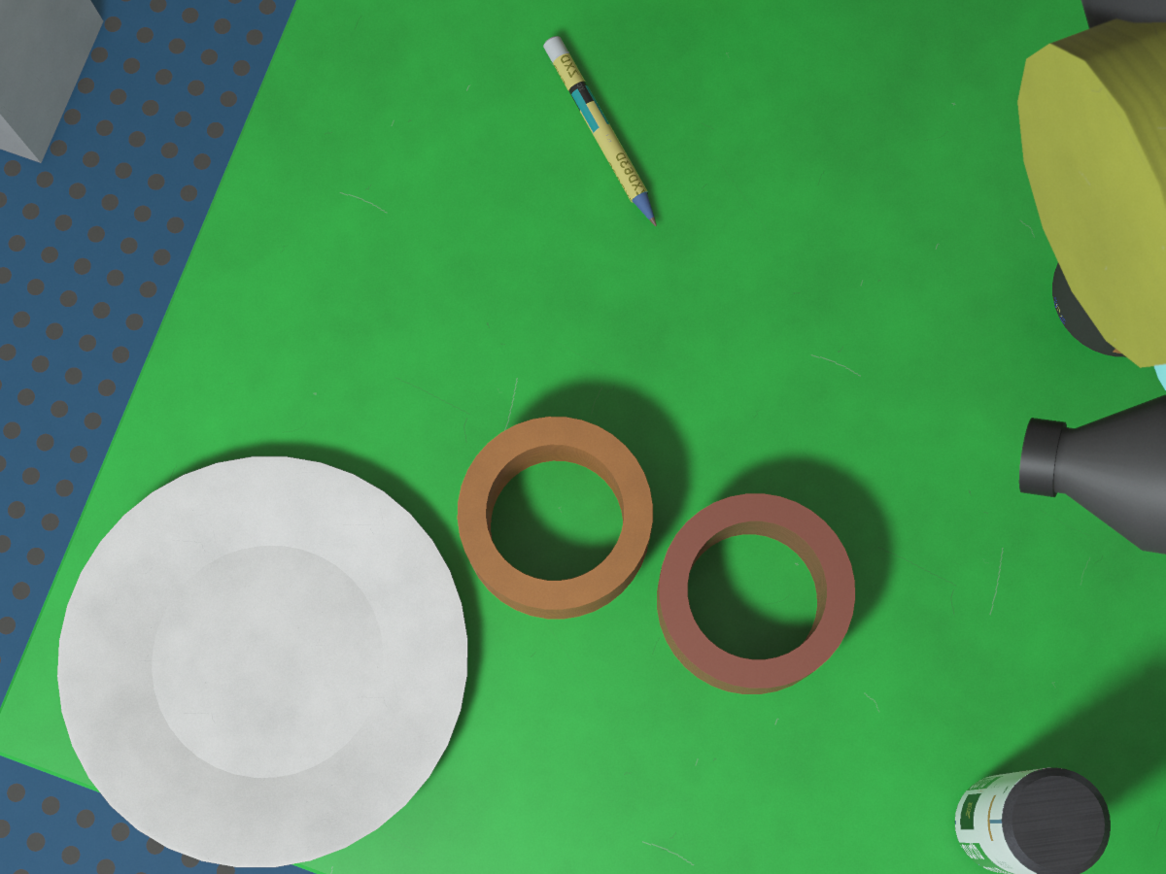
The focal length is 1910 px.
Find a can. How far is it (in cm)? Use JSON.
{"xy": [1034, 823], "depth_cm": 92.8}
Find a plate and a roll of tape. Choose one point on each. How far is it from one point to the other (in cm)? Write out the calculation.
Plate: at (262, 661), depth ≈ 107.7 cm
Roll of tape: at (789, 532), depth ≈ 105.3 cm
Gap across the image ≈ 30.3 cm
Depth gap = 107.7 − 105.3 = 2.4 cm
Straight-line distance = √(gap across the image² + depth gap²) = √(30.3² + 2.4²) = 30.4 cm
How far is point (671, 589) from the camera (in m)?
1.039
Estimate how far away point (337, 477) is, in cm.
108.2
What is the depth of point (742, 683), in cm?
102.9
